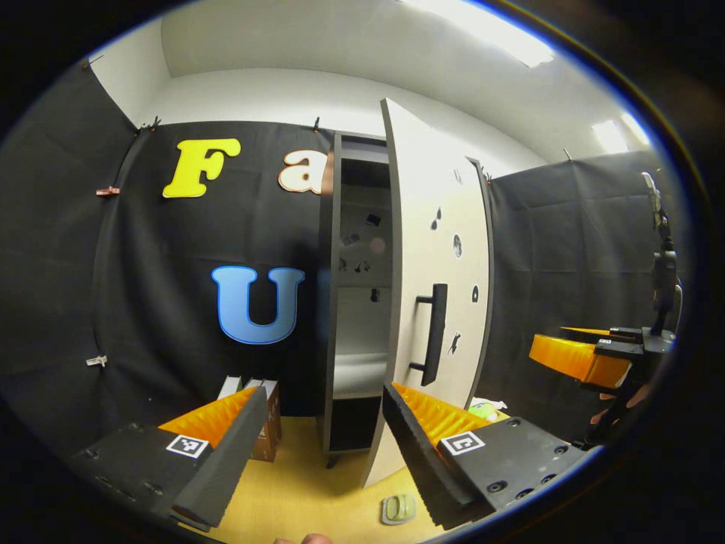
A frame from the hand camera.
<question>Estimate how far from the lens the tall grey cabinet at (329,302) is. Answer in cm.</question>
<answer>44.7 centimetres</answer>
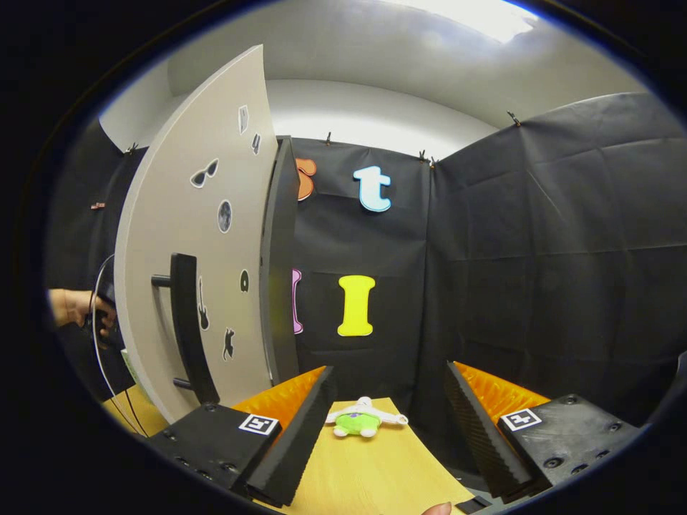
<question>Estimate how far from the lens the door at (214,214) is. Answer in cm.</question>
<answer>22.9 centimetres</answer>
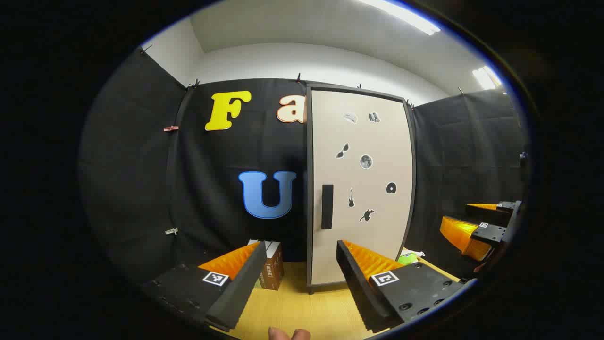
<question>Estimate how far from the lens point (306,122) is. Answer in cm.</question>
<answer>44.6 centimetres</answer>
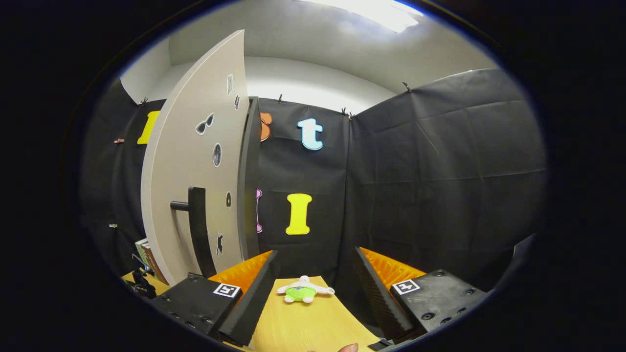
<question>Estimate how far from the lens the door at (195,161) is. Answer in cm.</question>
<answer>15.4 centimetres</answer>
